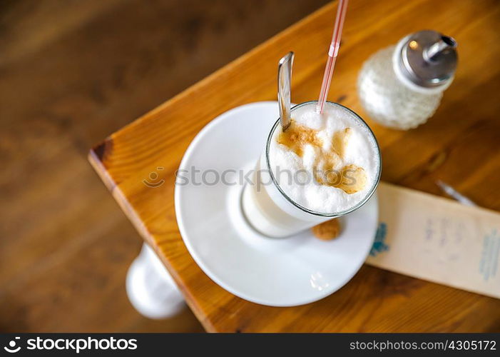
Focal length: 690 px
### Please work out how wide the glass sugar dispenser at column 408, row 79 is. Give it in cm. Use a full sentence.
From the image, the width of the glass sugar dispenser at column 408, row 79 is estimated at 6.5 cm.

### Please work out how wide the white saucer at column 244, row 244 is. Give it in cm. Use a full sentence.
From the image, the width of the white saucer at column 244, row 244 is estimated at 16.2 cm.

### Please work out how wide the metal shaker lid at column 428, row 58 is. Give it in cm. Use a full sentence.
From the image, the width of the metal shaker lid at column 428, row 58 is estimated at 4.4 cm.

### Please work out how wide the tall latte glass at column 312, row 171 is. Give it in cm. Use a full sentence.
From the image, the width of the tall latte glass at column 312, row 171 is estimated at 7.7 cm.

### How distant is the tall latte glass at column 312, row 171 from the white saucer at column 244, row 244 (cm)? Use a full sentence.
The direct distance between the white saucer at column 244, row 244 and the tall latte glass at column 312, row 171 works out to 11.8 cm.

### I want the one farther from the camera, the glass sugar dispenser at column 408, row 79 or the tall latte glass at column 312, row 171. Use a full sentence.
In terms of distance to the camera, between the glass sugar dispenser at column 408, row 79 and the tall latte glass at column 312, row 171 the larger belongs to the glass sugar dispenser.

